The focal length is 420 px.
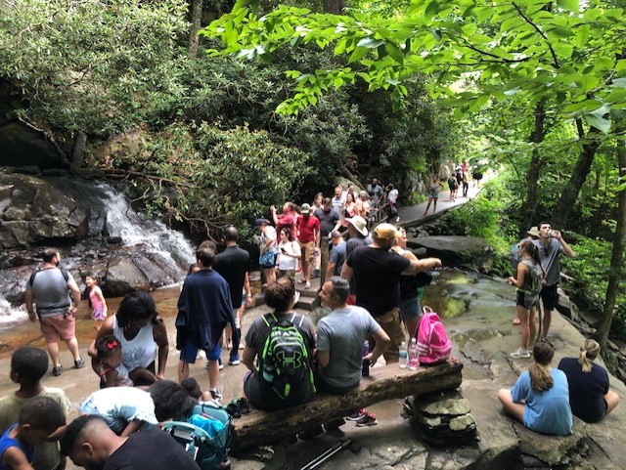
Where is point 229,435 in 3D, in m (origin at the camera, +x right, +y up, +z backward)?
(-0.66, -1.57, -3.30)

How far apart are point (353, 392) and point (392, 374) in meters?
0.52

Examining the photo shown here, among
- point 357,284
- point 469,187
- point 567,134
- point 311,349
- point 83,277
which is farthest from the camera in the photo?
point 469,187

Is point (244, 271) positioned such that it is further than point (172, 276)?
No

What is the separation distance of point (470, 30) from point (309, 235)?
5.59 m

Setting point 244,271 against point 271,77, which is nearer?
point 244,271

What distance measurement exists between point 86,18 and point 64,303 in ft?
29.3

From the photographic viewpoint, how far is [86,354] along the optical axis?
22.5ft

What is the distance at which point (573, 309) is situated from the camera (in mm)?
10812

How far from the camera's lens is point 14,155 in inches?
485

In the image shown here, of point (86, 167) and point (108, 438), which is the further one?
point (86, 167)

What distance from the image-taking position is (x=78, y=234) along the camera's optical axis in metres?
11.4

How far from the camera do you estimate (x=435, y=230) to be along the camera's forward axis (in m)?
17.2

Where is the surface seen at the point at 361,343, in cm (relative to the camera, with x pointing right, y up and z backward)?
(45, -102, -393)

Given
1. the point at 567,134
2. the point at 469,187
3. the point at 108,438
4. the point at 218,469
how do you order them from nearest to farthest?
1. the point at 108,438
2. the point at 218,469
3. the point at 567,134
4. the point at 469,187

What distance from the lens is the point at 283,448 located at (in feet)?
13.0

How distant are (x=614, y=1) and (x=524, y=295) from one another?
453 cm

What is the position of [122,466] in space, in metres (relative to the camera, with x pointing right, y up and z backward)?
(-0.95, -1.15, -2.09)

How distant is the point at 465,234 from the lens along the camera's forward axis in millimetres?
16969

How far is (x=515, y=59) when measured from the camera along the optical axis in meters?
3.20

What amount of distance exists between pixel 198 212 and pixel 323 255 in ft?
20.0

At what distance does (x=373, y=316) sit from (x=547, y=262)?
341 cm

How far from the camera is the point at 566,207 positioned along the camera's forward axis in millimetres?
10711
